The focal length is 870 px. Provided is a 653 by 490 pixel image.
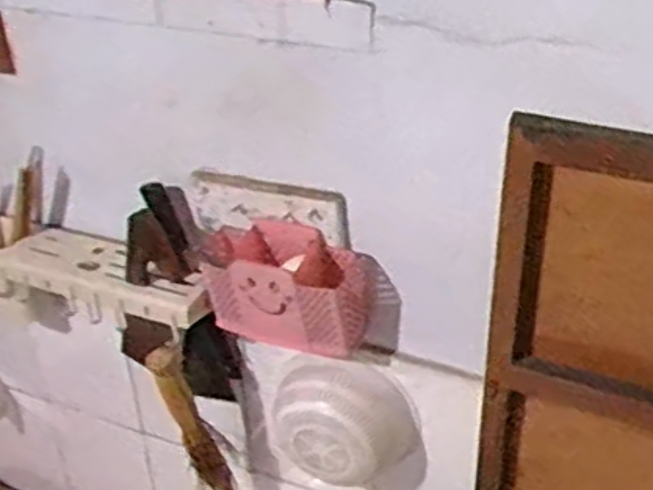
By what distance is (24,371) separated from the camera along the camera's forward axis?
1.459 meters

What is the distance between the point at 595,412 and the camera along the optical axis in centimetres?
97.9

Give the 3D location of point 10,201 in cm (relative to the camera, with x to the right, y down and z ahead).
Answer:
(-45.1, -6.3, 123.3)

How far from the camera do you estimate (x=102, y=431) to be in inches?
58.91

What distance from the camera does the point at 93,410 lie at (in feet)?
4.836

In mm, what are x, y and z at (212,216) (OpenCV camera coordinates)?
(-141, -35, 1069)

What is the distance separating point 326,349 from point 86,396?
0.557 m

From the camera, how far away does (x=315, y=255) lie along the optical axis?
104.6 centimetres

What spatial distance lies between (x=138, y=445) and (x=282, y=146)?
67.5 cm

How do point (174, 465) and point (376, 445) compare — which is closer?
point (376, 445)

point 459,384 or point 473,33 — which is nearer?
point 473,33

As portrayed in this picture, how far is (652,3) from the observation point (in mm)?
772

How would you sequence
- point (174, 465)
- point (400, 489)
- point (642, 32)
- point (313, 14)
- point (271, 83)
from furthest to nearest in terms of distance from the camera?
point (174, 465) → point (400, 489) → point (271, 83) → point (313, 14) → point (642, 32)

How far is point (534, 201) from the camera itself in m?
0.867

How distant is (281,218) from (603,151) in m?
0.405

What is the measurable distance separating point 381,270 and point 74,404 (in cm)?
69.5

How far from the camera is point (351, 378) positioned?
1.130 m

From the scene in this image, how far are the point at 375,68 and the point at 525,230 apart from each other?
0.229 meters

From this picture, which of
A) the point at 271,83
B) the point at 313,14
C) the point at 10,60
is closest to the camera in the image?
the point at 313,14

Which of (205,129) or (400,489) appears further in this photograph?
(400,489)

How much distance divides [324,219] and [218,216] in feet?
0.444

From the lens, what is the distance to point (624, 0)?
780mm

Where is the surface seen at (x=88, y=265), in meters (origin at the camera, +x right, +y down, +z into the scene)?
(-0.318, 0.027, 1.154)
